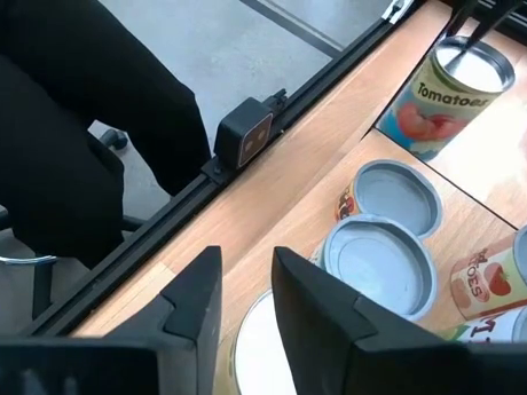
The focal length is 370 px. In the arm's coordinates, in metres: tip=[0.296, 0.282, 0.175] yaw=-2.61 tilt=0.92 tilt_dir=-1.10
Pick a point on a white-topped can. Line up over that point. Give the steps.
White-topped can: pixel (257, 361)
Where the gripper would land: (202, 365)
Gap right in the image ≈ 0.010 m
Gap up in the image ≈ -0.019 m
Image right, in the arm's axes = (cos(yaw), sin(yaw)) = (cos(-2.61), sin(-2.61)) = (-0.862, -0.507)
Image up, in the arm's axes = (-sin(yaw), cos(yaw)) = (0.507, -0.862)
Move = gap right × image right + gap up × image up = 0.010 × (-0.862, -0.507) + (-0.019) × (0.507, -0.862) = (-0.018, 0.011) m
Target = tip + move = (0.296, 0.282) + (-0.018, 0.011) = (0.278, 0.293) m
Distance to move = √((-0.018)² + 0.011²) = 0.021 m
Lined up before the move (within 0.02 m)? 0.021 ≥ 0.02, so no
